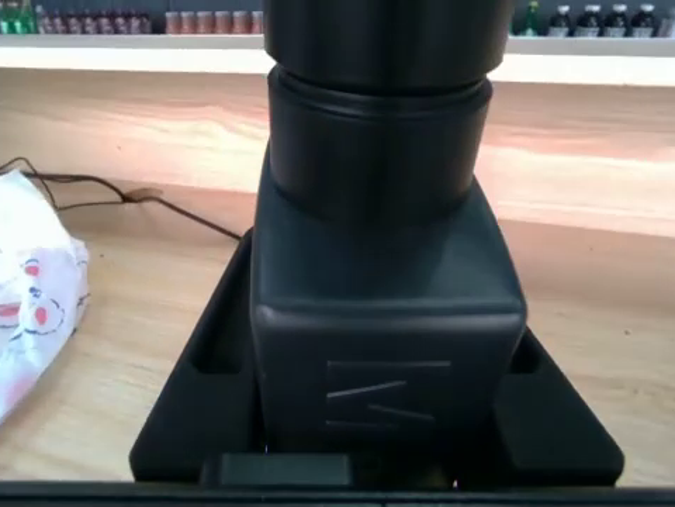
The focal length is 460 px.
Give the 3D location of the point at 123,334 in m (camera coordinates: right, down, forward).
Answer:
(-0.175, 0.066, 0.362)

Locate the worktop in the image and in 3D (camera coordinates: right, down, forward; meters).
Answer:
[656,324], at (0.248, 0.056, 0.365)

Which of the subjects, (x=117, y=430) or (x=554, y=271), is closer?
(x=117, y=430)

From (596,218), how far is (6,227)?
0.571m

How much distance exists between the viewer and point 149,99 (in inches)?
21.20

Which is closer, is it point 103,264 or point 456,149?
point 456,149

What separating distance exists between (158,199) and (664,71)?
0.508 metres

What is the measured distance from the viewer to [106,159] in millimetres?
588

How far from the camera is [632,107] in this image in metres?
0.428

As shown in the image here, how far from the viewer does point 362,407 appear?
69 mm

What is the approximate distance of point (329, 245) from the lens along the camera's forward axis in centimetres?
6.6

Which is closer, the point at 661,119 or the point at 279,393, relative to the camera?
the point at 279,393

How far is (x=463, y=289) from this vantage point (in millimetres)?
61

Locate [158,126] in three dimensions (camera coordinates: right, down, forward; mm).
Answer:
(-221, -157, 549)

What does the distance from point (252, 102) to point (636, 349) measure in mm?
432

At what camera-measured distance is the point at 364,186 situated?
0.211 feet

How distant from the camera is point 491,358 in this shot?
2.48 inches

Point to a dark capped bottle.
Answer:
(558, 24)

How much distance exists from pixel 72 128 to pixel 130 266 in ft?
0.891
